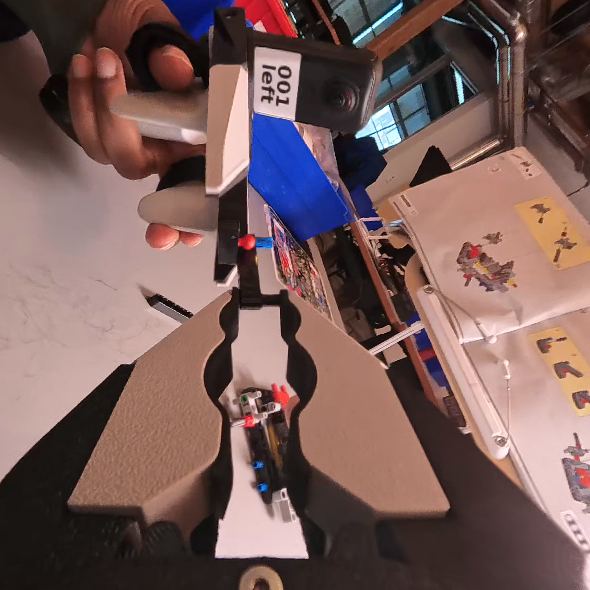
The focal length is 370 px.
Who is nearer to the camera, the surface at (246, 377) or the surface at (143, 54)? the surface at (143, 54)
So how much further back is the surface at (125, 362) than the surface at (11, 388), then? 6.2 centimeters
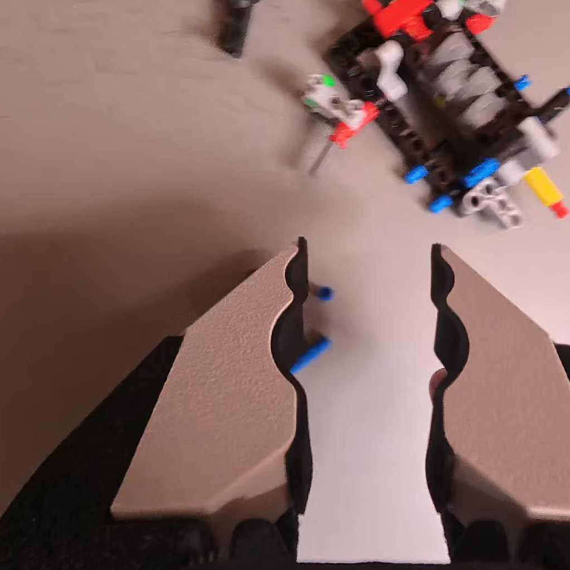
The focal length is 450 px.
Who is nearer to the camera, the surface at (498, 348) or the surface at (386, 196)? the surface at (498, 348)
